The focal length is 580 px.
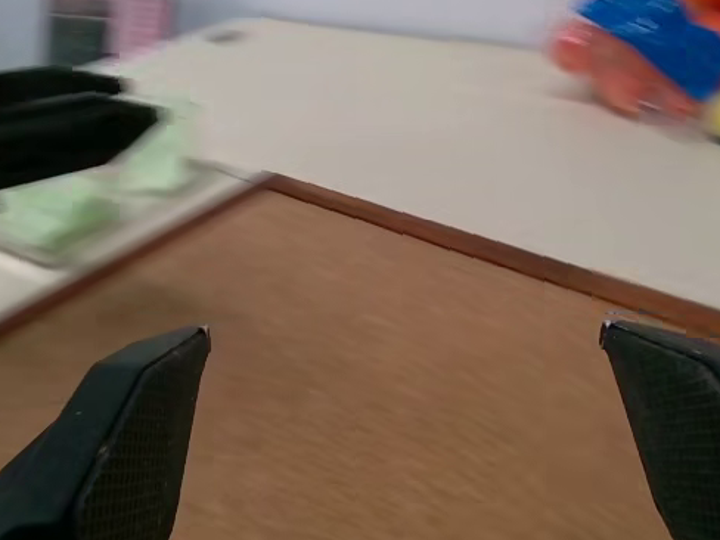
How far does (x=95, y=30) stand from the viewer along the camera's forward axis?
99.6 cm

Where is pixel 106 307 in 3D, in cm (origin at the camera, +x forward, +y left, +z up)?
(29.1, 12.9, -1.9)

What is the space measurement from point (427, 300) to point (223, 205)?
16.5cm

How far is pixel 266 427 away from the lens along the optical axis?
218mm

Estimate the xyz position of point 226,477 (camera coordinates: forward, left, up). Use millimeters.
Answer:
(200, 47, -73)

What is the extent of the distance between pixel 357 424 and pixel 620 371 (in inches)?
5.27

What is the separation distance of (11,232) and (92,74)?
16.8 cm

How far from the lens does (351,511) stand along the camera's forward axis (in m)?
0.186

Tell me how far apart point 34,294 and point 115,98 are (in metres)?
0.142

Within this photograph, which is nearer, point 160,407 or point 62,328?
point 160,407

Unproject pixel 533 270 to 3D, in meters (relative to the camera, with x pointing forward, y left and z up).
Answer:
(0.286, -0.085, 0.000)

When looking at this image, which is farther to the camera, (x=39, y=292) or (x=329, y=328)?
(x=39, y=292)

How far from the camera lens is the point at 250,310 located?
0.279m

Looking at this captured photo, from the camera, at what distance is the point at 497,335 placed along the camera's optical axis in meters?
0.251

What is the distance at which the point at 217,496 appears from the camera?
19.4 cm

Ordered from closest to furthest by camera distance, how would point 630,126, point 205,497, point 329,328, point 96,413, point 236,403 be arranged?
point 96,413 < point 205,497 < point 236,403 < point 329,328 < point 630,126

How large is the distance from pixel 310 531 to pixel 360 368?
0.247 ft

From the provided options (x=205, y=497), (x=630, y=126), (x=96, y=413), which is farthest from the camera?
(x=630, y=126)

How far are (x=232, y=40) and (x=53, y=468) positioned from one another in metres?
0.831

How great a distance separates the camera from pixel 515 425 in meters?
0.211

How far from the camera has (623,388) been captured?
0.318ft

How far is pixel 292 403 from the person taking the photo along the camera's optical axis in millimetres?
227
